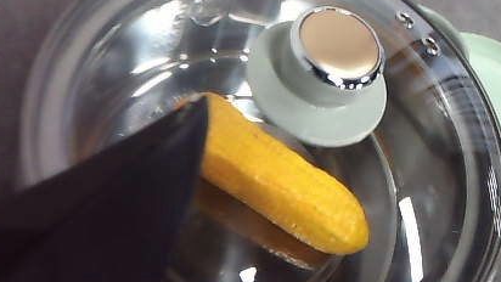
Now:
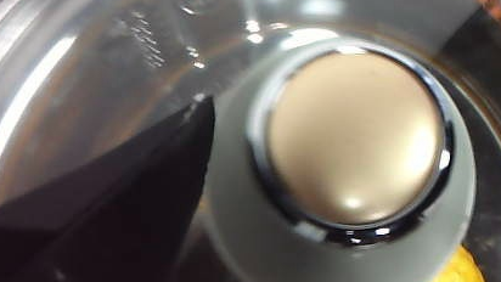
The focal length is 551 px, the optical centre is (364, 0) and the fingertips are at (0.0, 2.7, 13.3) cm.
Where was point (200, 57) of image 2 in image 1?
[188, 60]
